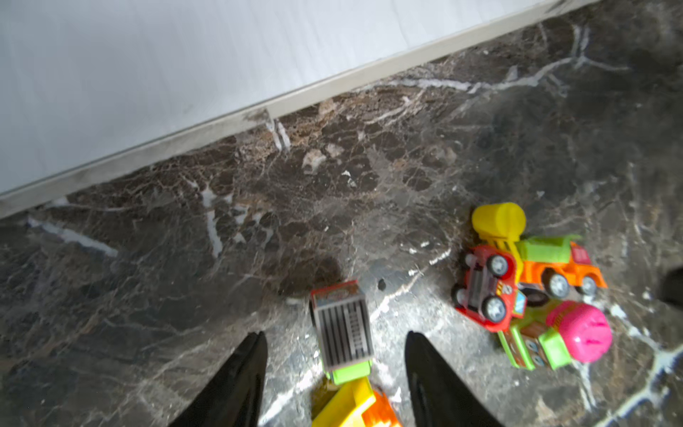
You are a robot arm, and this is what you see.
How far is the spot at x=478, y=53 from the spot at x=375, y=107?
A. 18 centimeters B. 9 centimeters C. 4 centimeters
B
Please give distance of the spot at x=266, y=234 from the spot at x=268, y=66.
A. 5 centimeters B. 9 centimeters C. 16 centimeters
B
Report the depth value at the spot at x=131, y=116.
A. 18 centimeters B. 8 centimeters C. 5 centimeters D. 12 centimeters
B
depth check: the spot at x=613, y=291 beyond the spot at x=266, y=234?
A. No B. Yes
B
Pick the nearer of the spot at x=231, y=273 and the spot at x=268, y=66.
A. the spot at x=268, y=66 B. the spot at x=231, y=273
A
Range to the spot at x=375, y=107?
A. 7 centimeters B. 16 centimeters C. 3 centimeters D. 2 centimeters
B
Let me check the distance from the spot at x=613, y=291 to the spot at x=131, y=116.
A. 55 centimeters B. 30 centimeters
B
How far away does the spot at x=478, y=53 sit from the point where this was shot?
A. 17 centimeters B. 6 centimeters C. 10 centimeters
A
